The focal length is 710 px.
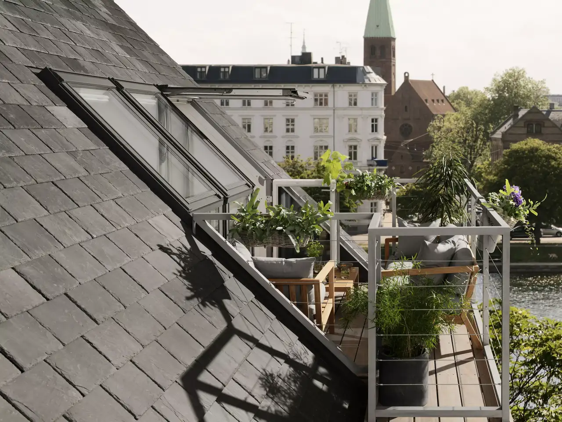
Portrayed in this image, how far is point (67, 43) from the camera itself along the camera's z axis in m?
5.38

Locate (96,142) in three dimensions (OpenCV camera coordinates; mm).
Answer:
(-1075, -400, 4145)

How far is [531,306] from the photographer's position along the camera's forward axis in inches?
1237

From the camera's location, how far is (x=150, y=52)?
306 inches

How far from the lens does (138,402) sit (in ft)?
8.29

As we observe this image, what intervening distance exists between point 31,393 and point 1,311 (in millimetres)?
363

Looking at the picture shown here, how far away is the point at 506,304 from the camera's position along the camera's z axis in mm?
3863

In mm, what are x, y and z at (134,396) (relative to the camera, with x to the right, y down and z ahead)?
(-523, 661, 2535)

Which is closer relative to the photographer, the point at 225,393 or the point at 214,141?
the point at 225,393

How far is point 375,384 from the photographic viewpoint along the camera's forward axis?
3908mm

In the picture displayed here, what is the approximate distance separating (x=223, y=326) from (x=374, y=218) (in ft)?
3.92

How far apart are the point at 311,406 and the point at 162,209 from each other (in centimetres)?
139

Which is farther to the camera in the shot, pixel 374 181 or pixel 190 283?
pixel 374 181

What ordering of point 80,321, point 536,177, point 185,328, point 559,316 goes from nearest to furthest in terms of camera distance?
point 80,321 < point 185,328 < point 559,316 < point 536,177

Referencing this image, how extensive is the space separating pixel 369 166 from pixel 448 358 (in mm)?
47424

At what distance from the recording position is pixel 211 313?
3.61 meters

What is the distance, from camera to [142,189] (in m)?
4.10

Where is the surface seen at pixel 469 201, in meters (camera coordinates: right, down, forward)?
(2.17, -0.11, 8.20)

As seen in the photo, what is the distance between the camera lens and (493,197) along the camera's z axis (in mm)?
5543

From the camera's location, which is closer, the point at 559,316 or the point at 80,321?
the point at 80,321

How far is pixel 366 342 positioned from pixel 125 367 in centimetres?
333

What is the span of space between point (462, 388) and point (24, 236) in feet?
10.2

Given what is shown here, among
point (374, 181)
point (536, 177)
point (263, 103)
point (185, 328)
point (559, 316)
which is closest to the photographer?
point (185, 328)
